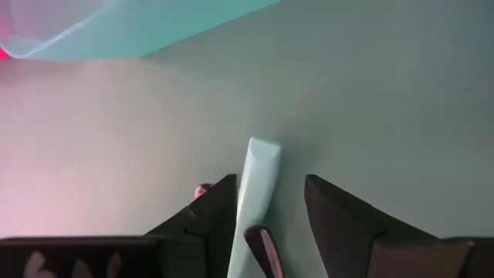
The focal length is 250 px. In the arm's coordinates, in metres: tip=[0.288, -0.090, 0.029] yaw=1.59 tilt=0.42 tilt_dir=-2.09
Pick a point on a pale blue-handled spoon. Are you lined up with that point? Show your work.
Pale blue-handled spoon: at (257, 185)
Spot straight below the gripper: (290, 165)
Gap right in the picture ≈ -0.017 m
Gap up in the picture ≈ -0.012 m
Picture right, in the arm's axes = (cos(yaw), sin(yaw)) = (cos(1.59), sin(1.59)) = (-0.019, 1.000)
Picture up, in the arm's axes = (-sin(yaw), cos(yaw)) = (-1.000, -0.019)
Move = gap right * picture right + gap up * picture up = -0.017 * (-0.019, 1.000) + (-0.012) * (-1.000, -0.019) = (0.012, -0.017) m
Target = tip + move = (0.288, -0.090) + (0.012, -0.017) = (0.300, -0.107) m
Distance to move = sqrt(0.012^2 + (-0.017)^2) = 0.021 m
Lined up (within 0.02 m)? 0.021 >= 0.02, so no
